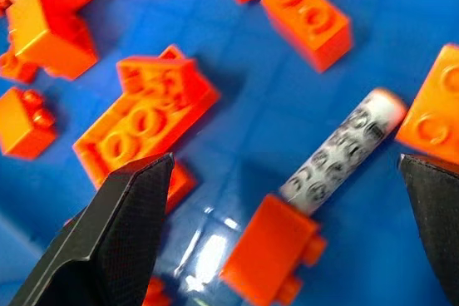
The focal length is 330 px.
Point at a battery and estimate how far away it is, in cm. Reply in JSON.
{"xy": [342, 151], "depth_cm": 10.7}
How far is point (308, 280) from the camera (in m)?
0.109
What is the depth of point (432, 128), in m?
0.097
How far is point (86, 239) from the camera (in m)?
0.060
